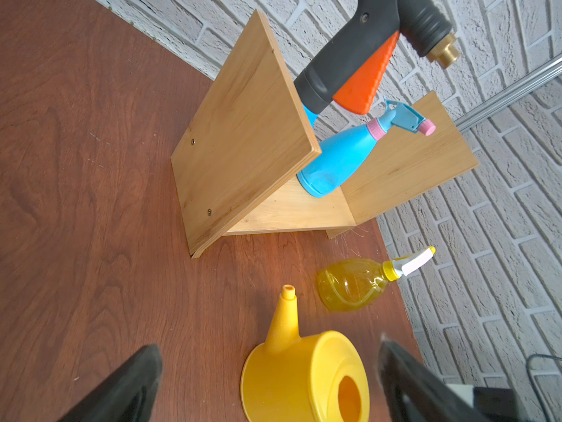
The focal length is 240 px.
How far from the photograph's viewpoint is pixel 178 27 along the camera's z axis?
1.499 ft

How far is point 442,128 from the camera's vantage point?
0.431 metres

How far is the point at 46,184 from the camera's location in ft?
0.771

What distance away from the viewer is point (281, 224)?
0.345 m

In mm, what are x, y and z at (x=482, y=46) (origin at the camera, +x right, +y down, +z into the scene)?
(458, -351, 569)

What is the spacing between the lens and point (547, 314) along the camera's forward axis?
54.5cm

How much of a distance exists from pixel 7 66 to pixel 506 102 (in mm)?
1028

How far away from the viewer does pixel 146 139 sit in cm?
33.7

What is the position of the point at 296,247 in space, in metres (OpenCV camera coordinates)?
(0.030, 0.068, 0.470)

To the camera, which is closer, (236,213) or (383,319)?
(236,213)

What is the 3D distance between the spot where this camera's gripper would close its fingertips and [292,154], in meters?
0.136

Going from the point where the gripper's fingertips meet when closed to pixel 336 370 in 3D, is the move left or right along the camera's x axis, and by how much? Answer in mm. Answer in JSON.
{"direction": "right", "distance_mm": 58}

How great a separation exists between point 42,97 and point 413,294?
937 mm

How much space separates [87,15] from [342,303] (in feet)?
1.998

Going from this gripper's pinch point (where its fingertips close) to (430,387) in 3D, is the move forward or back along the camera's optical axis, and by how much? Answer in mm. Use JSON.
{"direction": "back", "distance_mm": 25}

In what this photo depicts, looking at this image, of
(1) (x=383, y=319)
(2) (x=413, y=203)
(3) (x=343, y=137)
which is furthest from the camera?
(2) (x=413, y=203)

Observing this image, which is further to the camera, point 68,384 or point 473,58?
point 473,58

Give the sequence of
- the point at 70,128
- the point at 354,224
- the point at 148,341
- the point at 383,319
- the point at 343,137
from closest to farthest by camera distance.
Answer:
the point at 148,341 < the point at 70,128 < the point at 343,137 < the point at 354,224 < the point at 383,319

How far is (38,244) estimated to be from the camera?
8.33 inches

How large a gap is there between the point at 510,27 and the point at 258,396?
0.816 metres

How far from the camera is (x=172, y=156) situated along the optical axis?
34.5cm

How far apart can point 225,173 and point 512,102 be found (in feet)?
2.788

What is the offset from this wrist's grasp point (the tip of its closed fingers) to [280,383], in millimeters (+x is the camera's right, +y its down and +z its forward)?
(3, 113, 146)

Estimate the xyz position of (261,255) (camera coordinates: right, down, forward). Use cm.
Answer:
(-3.3, 7.1, 39.7)

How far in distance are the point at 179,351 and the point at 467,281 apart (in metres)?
0.752

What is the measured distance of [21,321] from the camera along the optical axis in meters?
0.184

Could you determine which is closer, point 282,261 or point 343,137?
point 343,137
